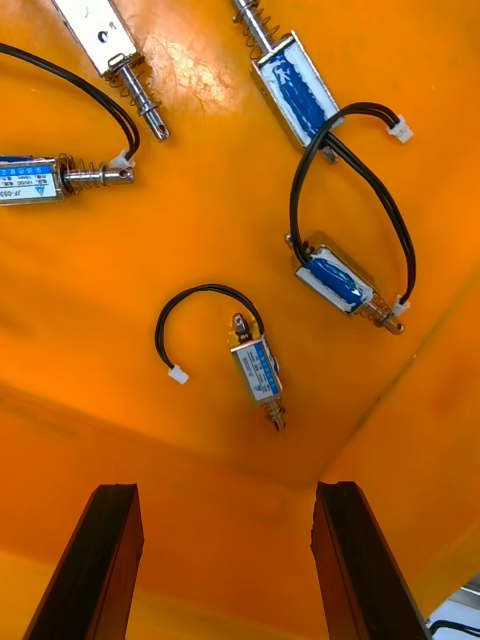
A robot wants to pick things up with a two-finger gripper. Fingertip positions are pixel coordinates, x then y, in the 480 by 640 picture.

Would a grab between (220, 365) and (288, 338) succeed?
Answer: Yes

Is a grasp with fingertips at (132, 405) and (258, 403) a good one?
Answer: No

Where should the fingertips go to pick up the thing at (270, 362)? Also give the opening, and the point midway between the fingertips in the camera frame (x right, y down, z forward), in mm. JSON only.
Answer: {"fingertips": [[207, 354], [293, 328]], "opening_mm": 37, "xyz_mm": [8, 13, 163]}

